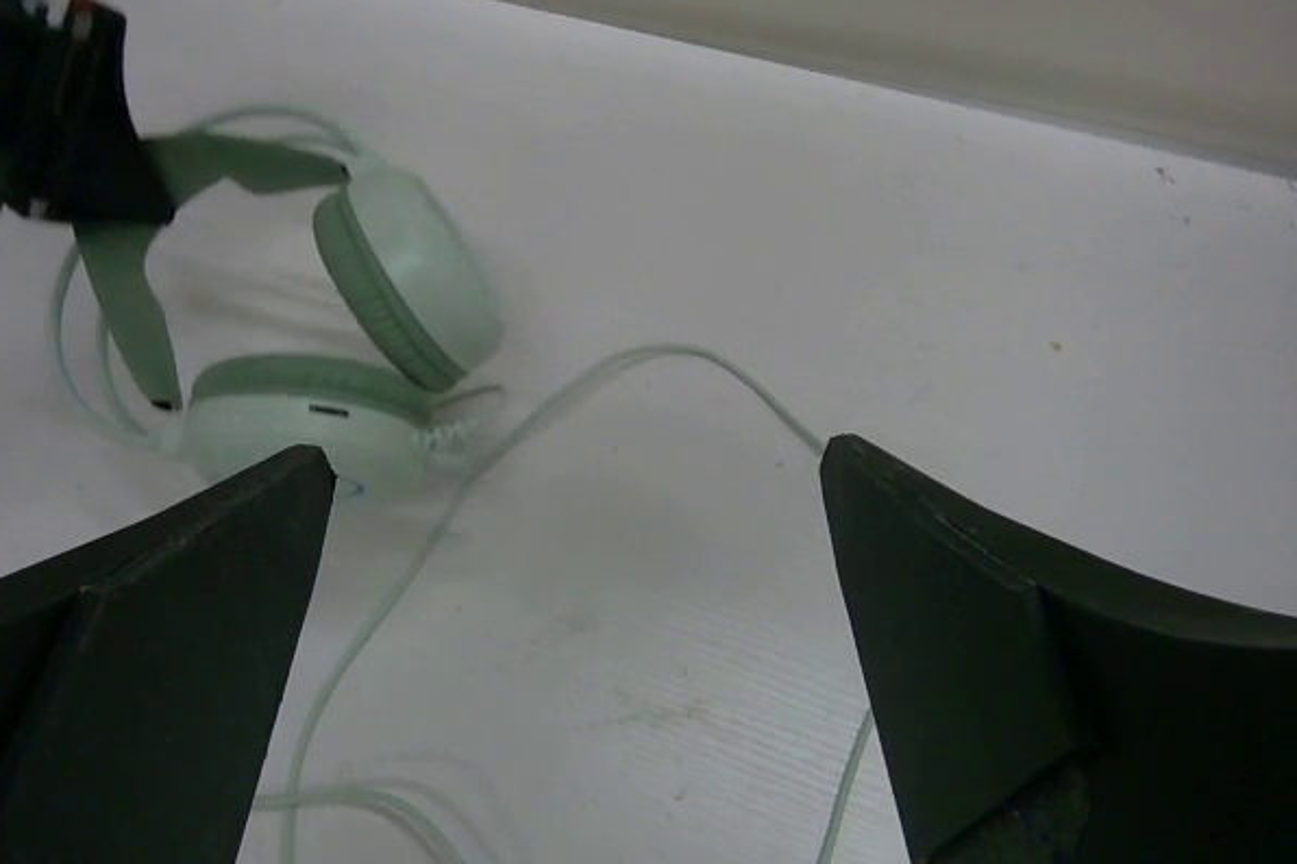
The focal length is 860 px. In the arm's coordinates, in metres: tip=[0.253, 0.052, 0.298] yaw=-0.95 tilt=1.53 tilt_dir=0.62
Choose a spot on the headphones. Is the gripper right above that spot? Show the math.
Headphones: at (399, 264)
Where the gripper would land: (621, 785)
Gap right in the image ~ -0.084 m
Gap up in the image ~ 0.167 m
Image right, in the arm's axes = (cos(yaw), sin(yaw)) = (cos(-0.95), sin(-0.95)) = (0.582, -0.813)
Image up, in the arm's axes = (-sin(yaw), cos(yaw)) = (0.813, 0.582)
Move = gap right * image right + gap up * image up = -0.084 * (0.582, -0.813) + 0.167 * (0.813, 0.582) = (0.087, 0.165) m
New position = tip + move = (0.253, 0.052) + (0.087, 0.165) = (0.340, 0.217) m
Distance to move = sqrt(0.087**2 + 0.165**2) = 0.187 m
Lined up (within 0.02 m)? 0.187 >= 0.02, so no
